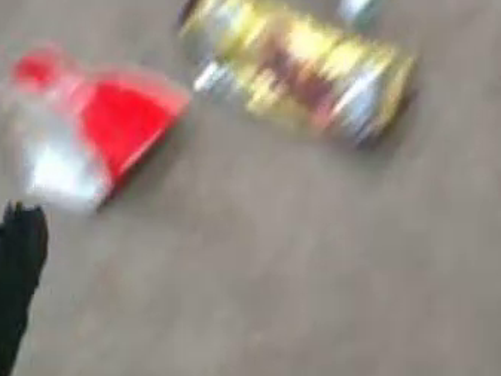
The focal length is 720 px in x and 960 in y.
Input: Give me the longest visible dimension of the gold wrapper.
Output: approx. 20.1 cm
Input: What's the depth of the gold wrapper in this frame?
Output: approx. 59.7 cm
